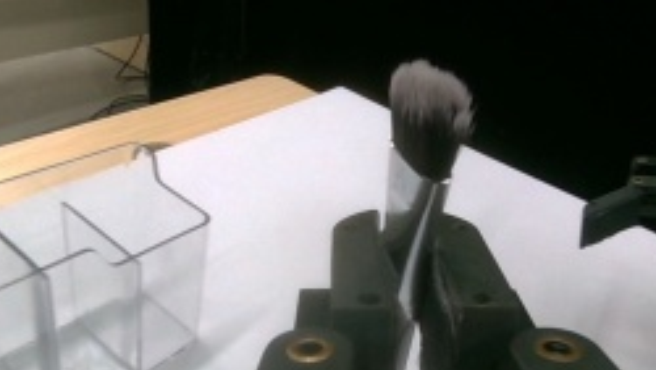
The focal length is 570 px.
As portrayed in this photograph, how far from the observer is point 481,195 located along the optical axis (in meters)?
0.53

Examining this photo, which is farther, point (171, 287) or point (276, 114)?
point (276, 114)

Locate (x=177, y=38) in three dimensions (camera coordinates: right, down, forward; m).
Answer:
(-0.377, -0.368, 1.471)

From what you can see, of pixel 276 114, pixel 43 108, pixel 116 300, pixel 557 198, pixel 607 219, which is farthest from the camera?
pixel 43 108

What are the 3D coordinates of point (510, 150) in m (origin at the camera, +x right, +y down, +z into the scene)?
(0.374, -0.069, 1.157)

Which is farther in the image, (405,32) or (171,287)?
(405,32)

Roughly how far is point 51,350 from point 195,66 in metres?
1.40

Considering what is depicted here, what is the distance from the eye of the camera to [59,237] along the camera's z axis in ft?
0.92

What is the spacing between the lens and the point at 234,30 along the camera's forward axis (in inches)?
61.49

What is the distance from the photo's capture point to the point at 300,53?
4.750 ft

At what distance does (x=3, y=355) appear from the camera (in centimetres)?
21.2

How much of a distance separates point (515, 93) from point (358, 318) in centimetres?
111.4

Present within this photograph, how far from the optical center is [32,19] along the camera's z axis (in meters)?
1.57

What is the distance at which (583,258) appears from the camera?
0.47 metres

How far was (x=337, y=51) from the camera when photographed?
1366 mm

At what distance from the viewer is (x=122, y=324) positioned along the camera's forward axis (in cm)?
25.9

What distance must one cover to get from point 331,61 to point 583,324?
1077mm

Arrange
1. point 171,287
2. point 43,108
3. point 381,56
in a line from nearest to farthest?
point 171,287
point 381,56
point 43,108

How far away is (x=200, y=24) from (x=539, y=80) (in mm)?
861

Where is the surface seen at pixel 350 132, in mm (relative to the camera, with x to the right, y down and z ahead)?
(24, -53, 589)

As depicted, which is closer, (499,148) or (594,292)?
(594,292)

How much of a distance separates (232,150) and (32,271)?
312mm

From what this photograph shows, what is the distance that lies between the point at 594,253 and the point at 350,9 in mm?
950
